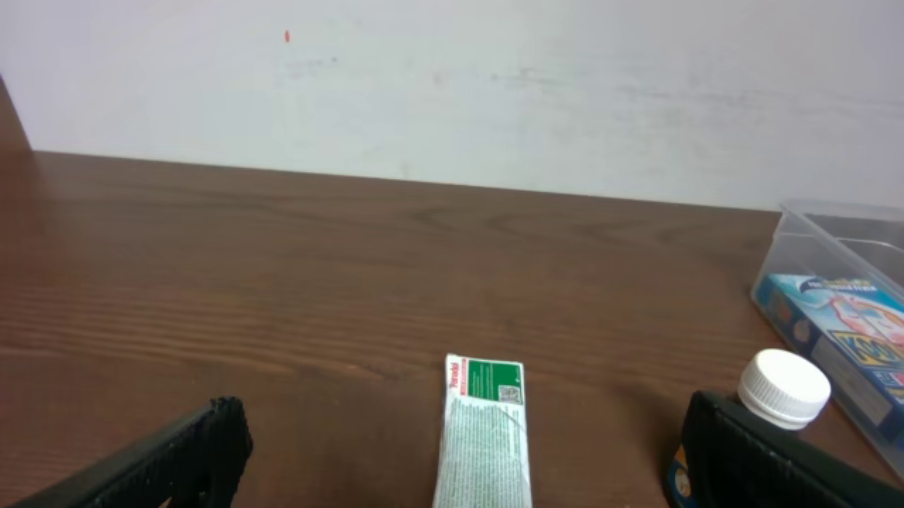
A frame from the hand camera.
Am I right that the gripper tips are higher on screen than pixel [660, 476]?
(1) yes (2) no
1

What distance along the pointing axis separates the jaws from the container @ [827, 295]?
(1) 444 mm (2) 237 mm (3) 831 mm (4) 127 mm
2

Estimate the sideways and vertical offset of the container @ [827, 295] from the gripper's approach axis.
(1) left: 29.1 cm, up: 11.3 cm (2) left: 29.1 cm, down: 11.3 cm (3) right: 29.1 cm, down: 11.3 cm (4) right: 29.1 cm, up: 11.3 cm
3

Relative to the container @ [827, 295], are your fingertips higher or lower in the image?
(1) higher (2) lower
2

